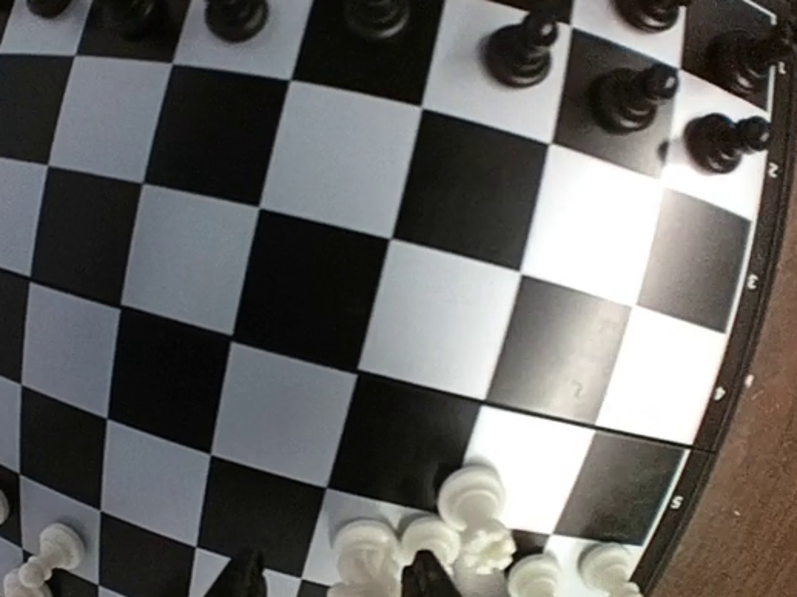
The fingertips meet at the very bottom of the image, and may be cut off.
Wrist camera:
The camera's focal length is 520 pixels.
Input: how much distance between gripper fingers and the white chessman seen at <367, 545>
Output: Around 29mm.
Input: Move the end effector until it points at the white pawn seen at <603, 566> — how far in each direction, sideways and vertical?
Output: 74mm to the right; 27mm down.
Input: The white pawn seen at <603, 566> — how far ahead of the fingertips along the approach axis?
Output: Around 14mm.
